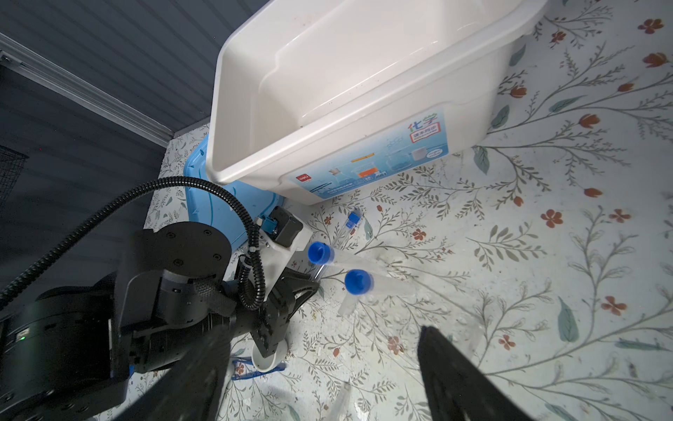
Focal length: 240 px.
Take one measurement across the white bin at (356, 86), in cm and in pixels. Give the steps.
Actual size: about 32.2 cm
Edge pixels: (213, 102), (493, 102)
Size in pixels = 493 - 213 = 280 px
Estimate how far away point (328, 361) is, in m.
0.311
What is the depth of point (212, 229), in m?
0.207
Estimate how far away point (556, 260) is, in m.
0.227
